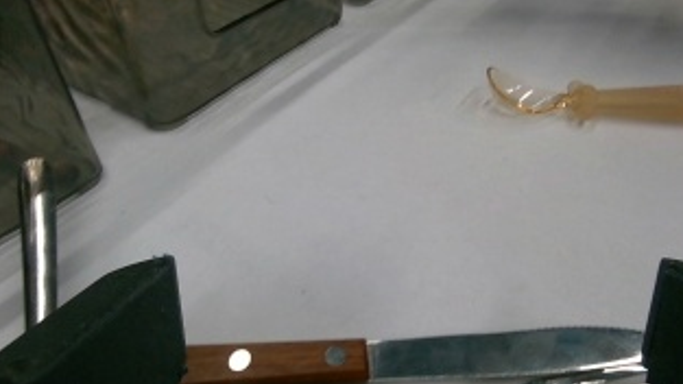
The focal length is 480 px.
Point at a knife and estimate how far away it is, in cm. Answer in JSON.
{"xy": [260, 367], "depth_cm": 13.5}
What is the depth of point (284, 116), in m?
0.23
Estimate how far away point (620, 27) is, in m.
0.33
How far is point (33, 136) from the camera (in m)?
0.16
